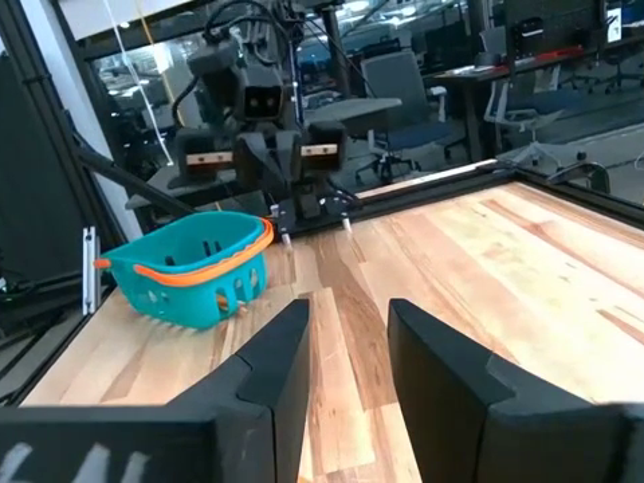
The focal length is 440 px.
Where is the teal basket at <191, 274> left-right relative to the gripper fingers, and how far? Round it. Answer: left: 14 cm
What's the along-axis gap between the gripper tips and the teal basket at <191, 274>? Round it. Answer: 32 cm
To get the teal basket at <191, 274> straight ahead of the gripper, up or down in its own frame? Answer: down
